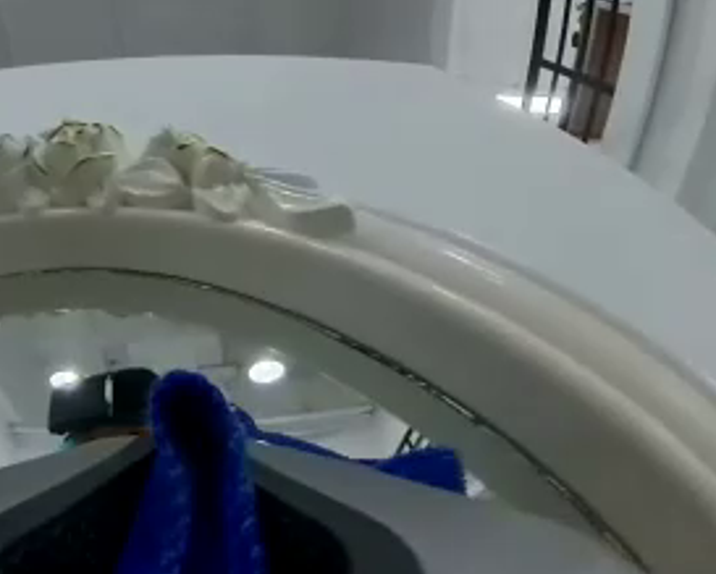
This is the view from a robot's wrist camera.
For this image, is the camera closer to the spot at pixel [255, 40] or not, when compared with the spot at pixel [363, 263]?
No.
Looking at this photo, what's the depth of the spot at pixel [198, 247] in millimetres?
159 mm.
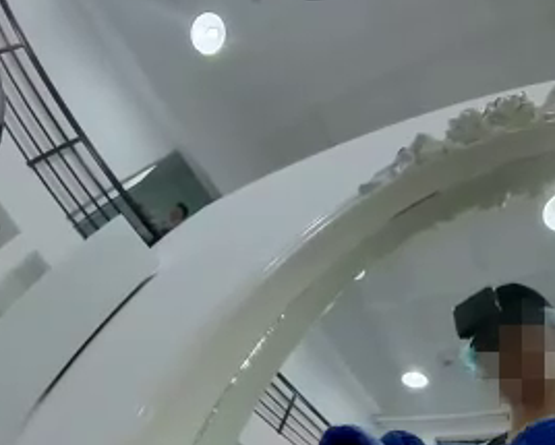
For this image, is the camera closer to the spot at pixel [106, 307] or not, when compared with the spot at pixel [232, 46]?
Yes.
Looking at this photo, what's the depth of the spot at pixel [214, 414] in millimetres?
204 mm.
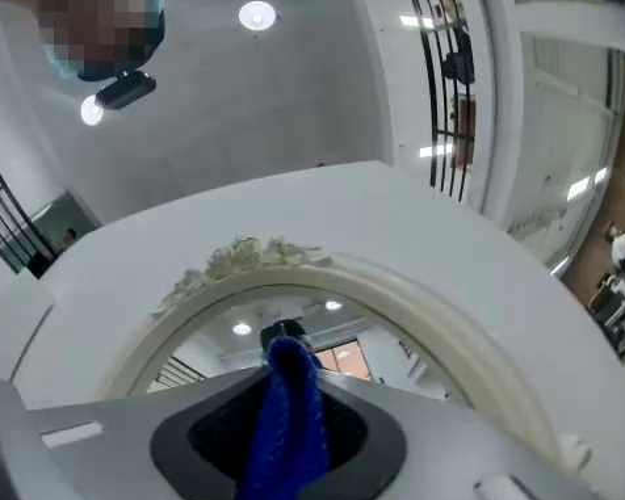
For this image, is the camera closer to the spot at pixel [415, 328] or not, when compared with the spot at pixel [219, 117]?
Yes.
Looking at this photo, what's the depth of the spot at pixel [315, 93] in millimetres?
3216 mm.
